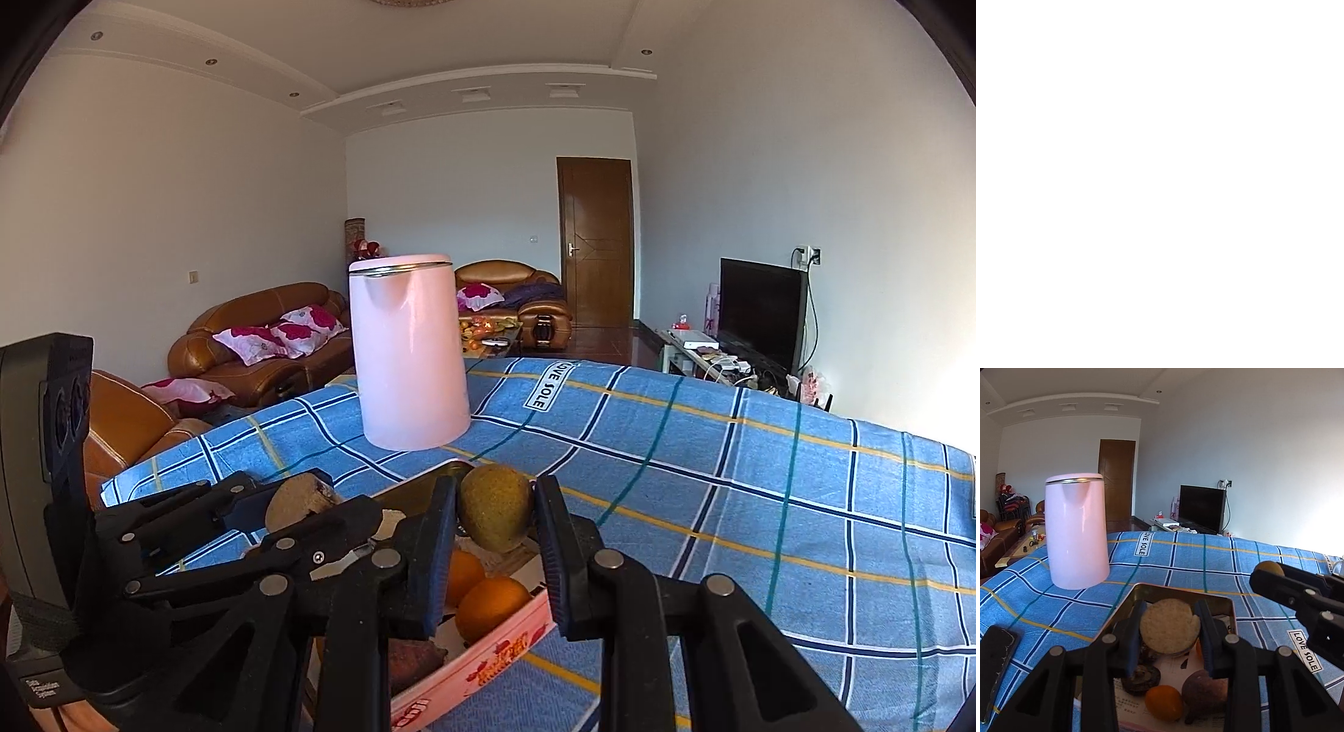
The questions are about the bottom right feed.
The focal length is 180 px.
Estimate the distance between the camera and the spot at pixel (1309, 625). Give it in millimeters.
61
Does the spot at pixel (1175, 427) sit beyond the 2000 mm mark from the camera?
yes
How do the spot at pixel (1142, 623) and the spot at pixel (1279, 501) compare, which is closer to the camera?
spot at pixel (1142, 623)
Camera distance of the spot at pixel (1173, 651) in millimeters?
80
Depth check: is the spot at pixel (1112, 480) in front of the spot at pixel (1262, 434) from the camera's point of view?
no
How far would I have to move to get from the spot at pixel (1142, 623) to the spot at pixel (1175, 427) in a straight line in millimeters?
3114
